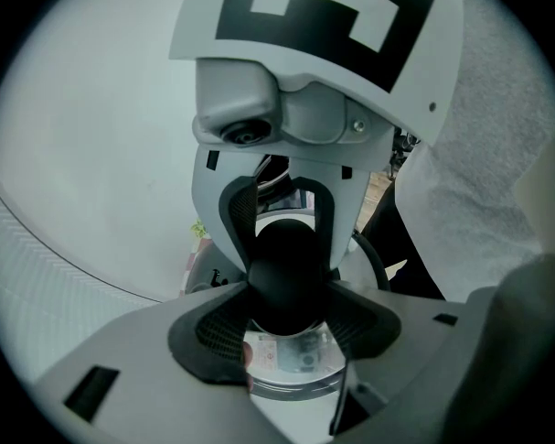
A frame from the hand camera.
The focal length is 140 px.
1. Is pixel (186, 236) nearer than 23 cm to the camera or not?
nope
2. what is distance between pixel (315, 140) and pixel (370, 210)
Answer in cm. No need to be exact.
Around 160 cm, point to point.
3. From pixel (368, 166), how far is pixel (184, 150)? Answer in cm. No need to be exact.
Straight line: 71 cm.
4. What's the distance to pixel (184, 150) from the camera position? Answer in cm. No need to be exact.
The depth is 51 cm.
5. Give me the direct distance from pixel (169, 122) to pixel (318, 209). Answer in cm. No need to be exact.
Around 68 cm.
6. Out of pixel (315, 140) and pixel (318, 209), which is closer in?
Pixel (315, 140), I think.
